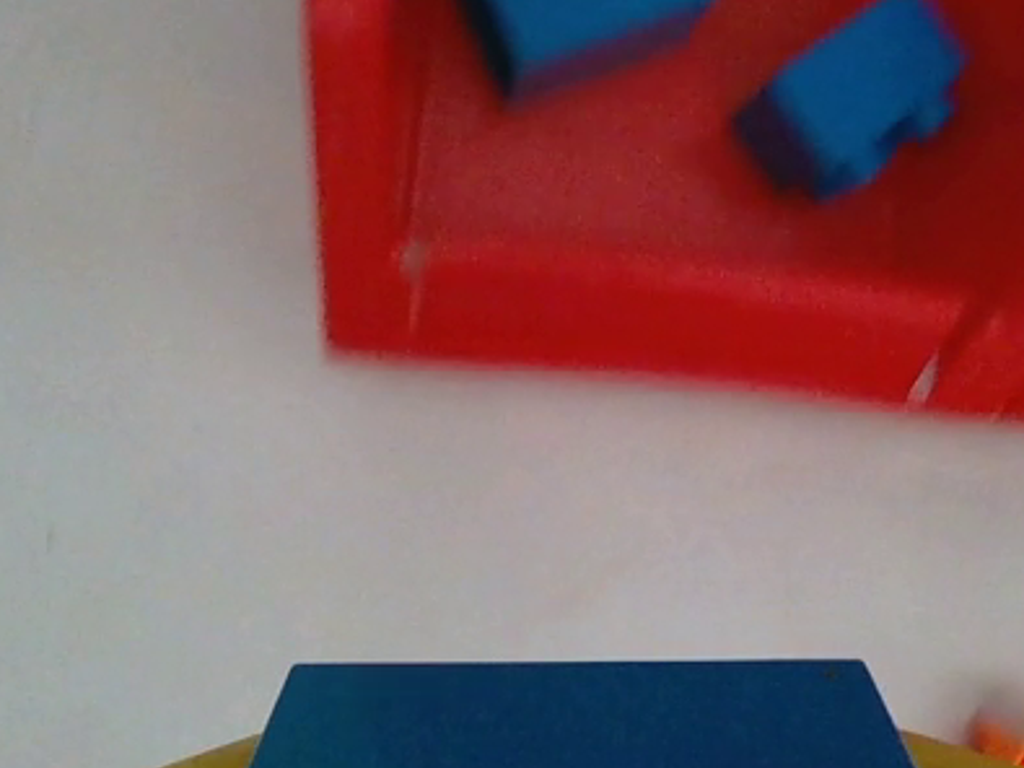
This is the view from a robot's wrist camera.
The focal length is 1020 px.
- Estimate the actual length of the blue block @ (x=867, y=89).
A. 72 millimetres B. 39 millimetres C. 133 millimetres D. 21 millimetres
- B. 39 millimetres
- Tell me the distance from the viewpoint to the blue block @ (x=867, y=89).
A. 174 millimetres B. 251 millimetres
- A. 174 millimetres
